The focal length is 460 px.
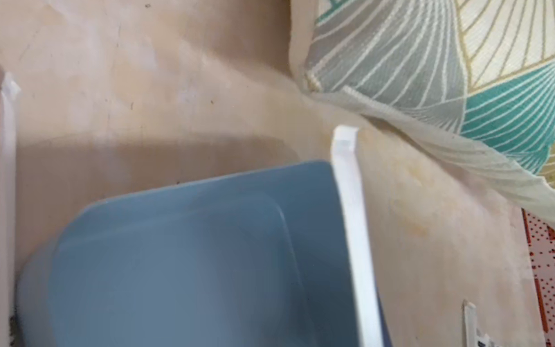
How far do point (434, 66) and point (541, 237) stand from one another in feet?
2.049

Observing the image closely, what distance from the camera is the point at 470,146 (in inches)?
12.50

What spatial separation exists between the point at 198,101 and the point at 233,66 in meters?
0.042

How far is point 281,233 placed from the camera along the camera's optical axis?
27.5cm

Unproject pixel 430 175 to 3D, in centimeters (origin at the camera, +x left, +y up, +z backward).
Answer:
(-13.5, -0.3, -49.0)

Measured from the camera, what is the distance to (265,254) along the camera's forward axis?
25.9cm

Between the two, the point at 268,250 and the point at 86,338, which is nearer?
the point at 86,338

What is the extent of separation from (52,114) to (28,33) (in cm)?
3.3

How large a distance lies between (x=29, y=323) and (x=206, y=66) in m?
0.165

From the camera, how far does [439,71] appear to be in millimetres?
232

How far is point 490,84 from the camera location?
0.260 metres

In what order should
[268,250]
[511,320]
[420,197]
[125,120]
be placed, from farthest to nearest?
[511,320] > [420,197] > [268,250] > [125,120]

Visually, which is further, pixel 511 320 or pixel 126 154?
pixel 511 320

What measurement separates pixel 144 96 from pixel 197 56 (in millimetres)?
49

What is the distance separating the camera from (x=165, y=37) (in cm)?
23.8

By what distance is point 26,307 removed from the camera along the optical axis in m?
0.134

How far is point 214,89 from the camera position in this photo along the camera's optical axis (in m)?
0.261

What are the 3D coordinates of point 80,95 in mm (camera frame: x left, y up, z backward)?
(84, 31, -187)

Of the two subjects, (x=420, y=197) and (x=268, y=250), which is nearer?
(x=268, y=250)

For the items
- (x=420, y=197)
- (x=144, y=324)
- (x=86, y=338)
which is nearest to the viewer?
(x=86, y=338)

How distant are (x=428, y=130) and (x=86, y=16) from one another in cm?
19.0

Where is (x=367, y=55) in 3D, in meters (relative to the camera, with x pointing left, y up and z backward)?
(-0.032, 0.043, -0.201)

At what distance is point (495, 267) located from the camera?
1.911 feet
